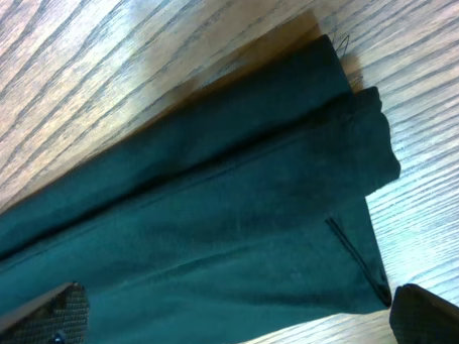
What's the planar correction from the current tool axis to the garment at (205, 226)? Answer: 21 mm to the left and 36 mm down
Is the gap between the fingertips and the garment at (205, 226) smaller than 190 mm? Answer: yes
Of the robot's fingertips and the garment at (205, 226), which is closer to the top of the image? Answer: the garment at (205, 226)
